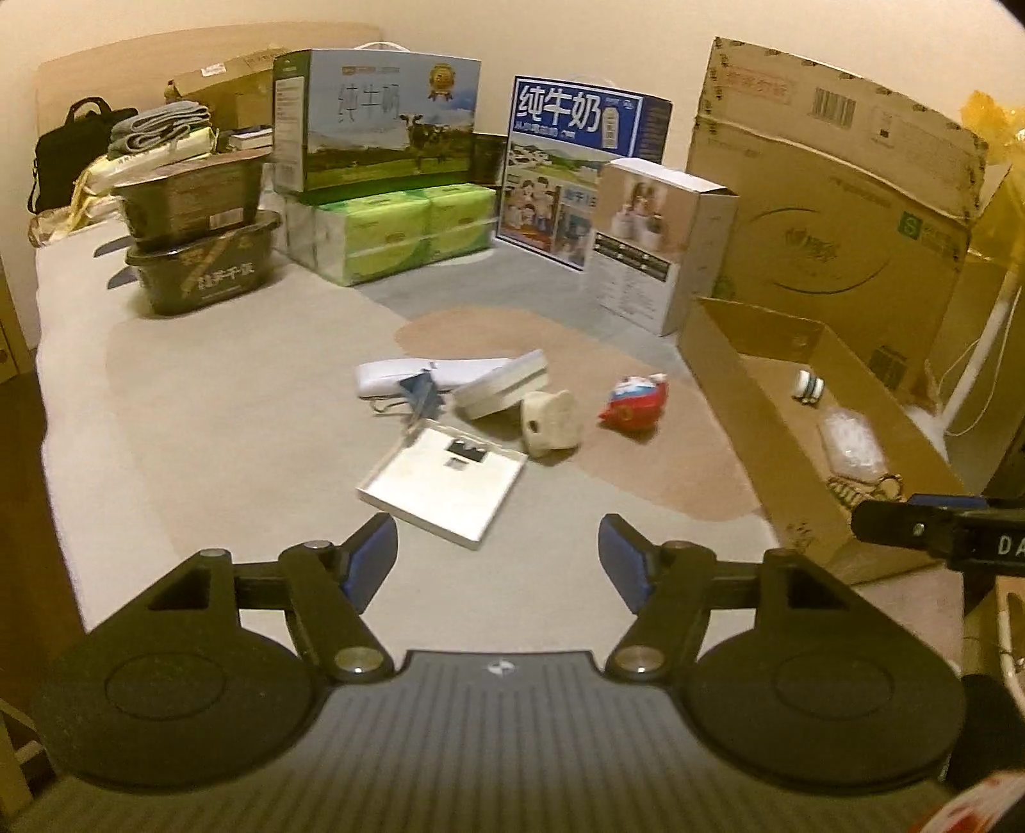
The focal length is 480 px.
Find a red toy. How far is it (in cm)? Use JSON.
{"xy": [633, 400], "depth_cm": 37.1}
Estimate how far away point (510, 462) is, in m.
0.347
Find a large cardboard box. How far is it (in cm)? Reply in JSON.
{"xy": [826, 198], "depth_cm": 44.2}
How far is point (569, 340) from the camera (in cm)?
50.6
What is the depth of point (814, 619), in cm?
6.0
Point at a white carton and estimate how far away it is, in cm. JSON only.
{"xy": [663, 243], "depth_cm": 49.5}
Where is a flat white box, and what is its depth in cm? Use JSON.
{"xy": [444, 481], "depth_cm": 32.4}
